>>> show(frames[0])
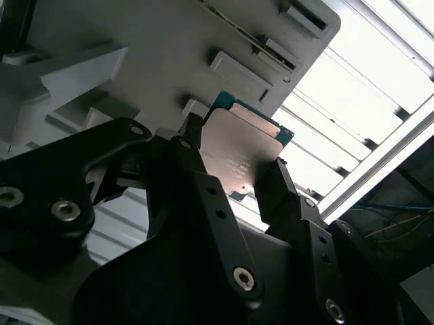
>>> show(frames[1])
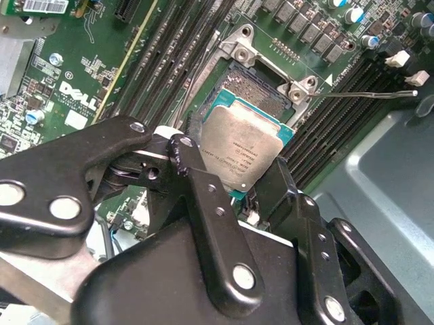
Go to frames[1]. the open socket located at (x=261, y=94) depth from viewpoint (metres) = 0.18
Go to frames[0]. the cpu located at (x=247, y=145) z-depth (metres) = 0.14
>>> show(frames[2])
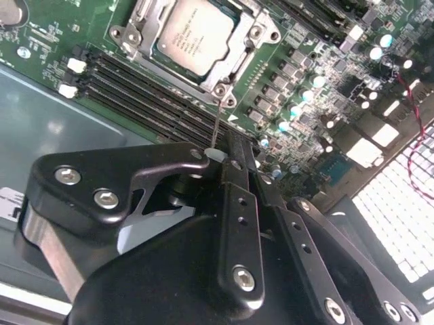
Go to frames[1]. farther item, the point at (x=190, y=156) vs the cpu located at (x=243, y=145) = cpu located at (x=243, y=145)
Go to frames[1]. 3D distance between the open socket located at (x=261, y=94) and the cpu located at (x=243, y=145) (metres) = 0.06
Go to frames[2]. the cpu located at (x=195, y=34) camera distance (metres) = 0.18
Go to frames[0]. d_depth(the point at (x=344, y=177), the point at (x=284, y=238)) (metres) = 0.19
